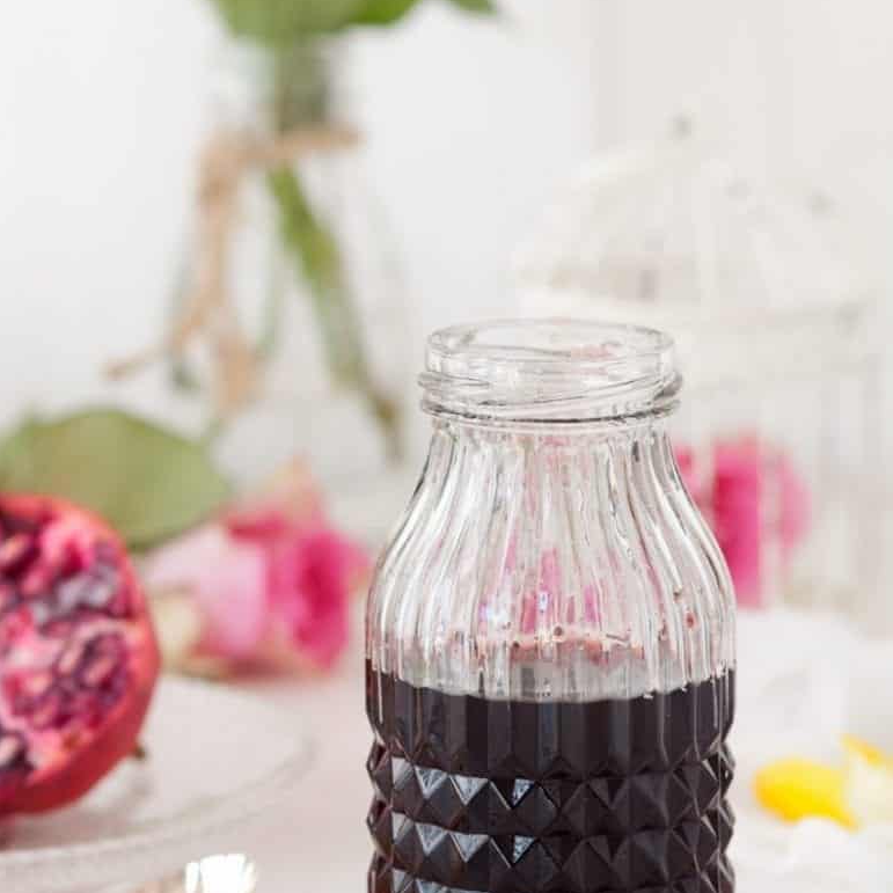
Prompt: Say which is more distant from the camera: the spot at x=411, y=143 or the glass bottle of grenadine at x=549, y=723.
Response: The spot at x=411, y=143

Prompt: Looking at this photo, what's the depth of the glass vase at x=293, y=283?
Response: 1.16 m

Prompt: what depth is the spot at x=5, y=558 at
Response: 0.90 m

